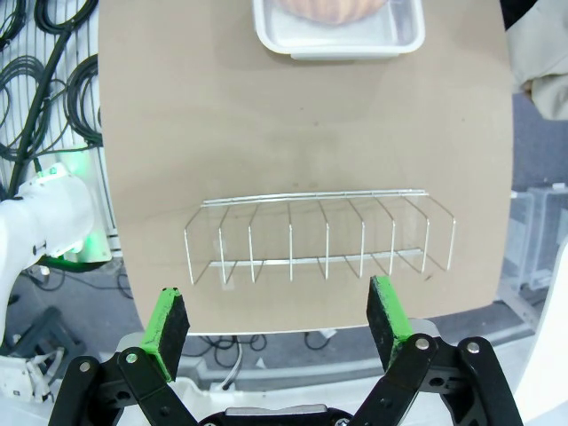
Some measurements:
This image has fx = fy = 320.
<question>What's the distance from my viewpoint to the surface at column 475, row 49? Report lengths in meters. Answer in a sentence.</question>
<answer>The camera is 0.365 m from the surface at column 475, row 49.</answer>
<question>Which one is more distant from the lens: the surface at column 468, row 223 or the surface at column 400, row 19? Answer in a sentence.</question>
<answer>The farther one is the surface at column 468, row 223.</answer>
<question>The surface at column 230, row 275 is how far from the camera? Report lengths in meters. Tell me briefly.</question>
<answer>Around 0.457 m.</answer>
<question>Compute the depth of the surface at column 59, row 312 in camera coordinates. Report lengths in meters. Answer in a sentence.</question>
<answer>The camera is 1.600 m from the surface at column 59, row 312.</answer>
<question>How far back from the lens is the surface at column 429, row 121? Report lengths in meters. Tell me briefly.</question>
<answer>Looks like 0.396 m.</answer>
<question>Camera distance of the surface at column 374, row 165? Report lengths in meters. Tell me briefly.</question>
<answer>About 0.413 m.</answer>
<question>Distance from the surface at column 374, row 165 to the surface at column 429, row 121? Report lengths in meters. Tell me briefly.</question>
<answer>approx 0.102 m</answer>
